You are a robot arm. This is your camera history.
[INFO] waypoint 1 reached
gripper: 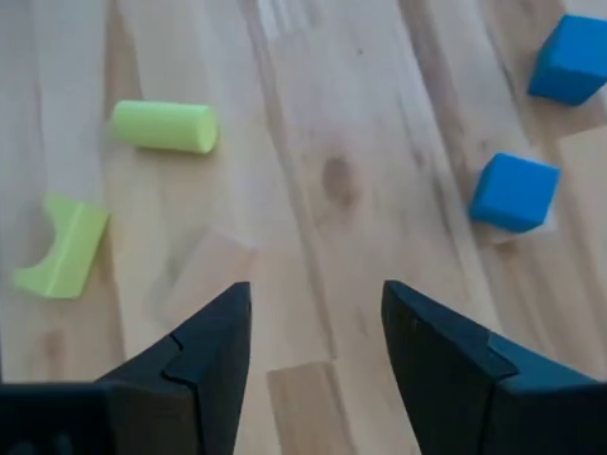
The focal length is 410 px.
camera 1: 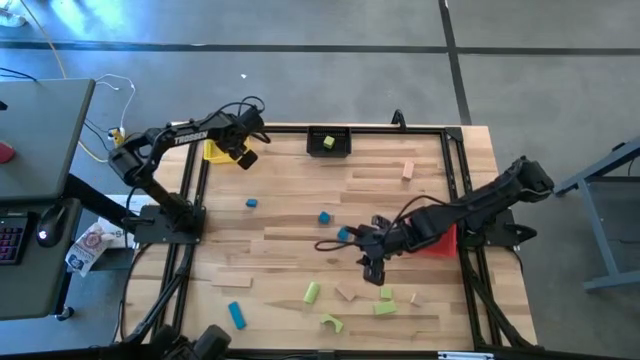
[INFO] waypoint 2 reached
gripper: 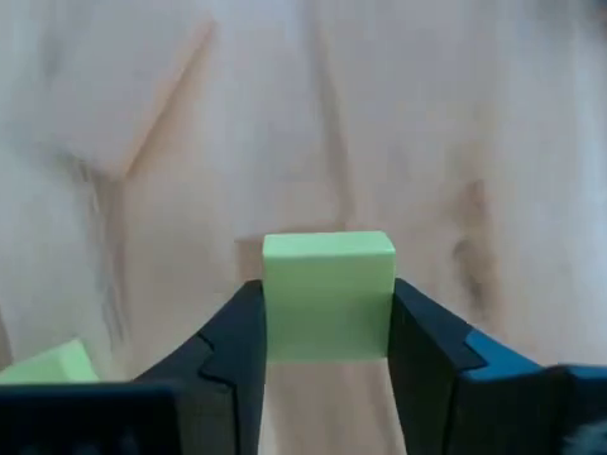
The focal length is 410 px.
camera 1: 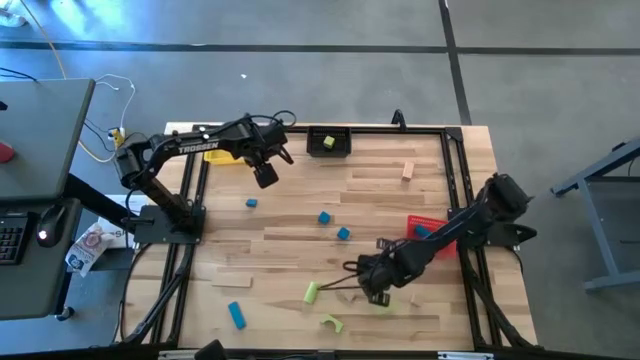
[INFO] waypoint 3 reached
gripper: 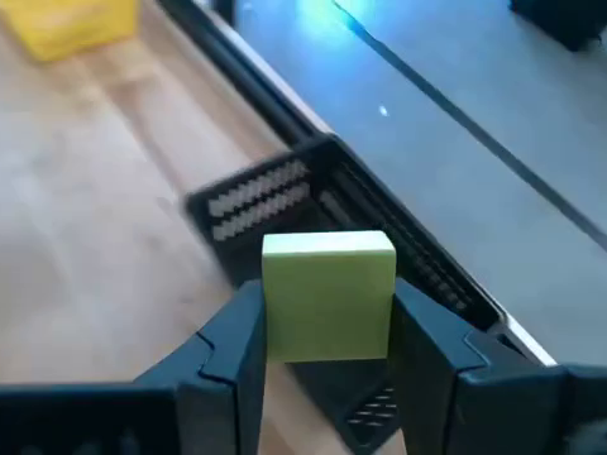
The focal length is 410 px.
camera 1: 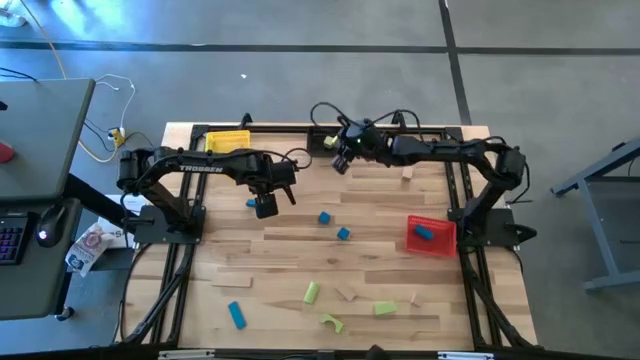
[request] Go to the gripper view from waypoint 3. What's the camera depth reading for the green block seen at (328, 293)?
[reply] 9.9 centimetres
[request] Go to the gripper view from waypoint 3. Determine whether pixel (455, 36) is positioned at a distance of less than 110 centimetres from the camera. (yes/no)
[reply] No
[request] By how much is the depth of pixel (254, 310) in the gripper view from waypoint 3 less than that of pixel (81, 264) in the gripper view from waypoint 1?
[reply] 16.8 centimetres
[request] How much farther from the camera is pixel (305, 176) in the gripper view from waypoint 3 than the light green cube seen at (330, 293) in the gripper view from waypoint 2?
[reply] 18.1 centimetres
